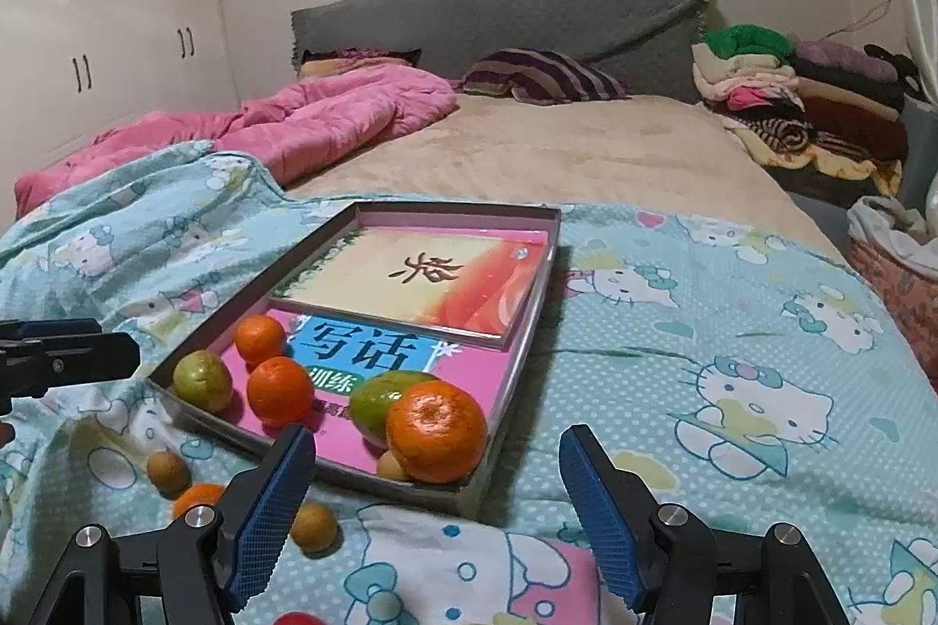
1. What does the orange at (435, 430) measure across (cm)?
About 3.8 centimeters.
2. How far is the orange at (435, 430) from where the picture was taken (cm)?
About 15.2 centimeters.
3. Which one is closer to the lens, the small tan fruit at (313, 529) or the larger green fruit at (371, 402), in this image?
The small tan fruit.
